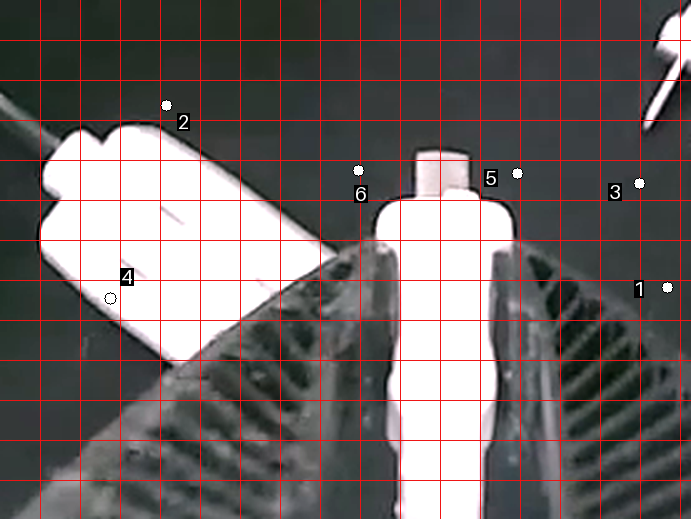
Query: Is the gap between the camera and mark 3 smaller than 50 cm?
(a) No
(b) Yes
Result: b
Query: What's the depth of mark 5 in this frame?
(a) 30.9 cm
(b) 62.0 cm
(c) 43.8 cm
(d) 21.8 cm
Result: d
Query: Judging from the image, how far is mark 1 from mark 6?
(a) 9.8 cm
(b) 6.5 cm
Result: b
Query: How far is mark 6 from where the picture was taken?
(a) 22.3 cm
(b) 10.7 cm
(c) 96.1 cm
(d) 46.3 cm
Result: a
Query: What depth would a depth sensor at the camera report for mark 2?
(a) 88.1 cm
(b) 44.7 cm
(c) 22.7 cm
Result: c
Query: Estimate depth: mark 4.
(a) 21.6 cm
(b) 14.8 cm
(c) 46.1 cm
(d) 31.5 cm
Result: a
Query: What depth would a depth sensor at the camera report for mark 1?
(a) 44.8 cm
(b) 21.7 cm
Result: b
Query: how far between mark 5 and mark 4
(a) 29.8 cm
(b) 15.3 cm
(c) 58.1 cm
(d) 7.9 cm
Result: d
